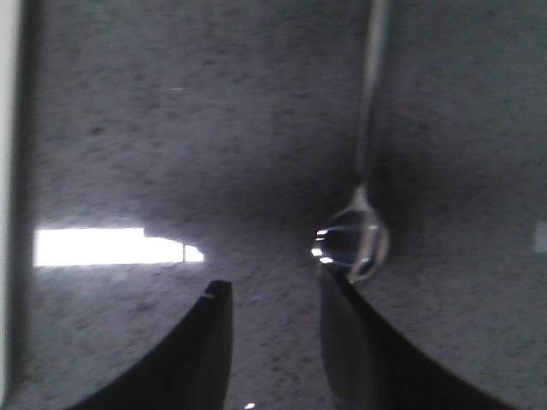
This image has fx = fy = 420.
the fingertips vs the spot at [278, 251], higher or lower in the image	lower
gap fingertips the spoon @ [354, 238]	11 cm
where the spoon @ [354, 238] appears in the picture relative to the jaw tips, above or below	above
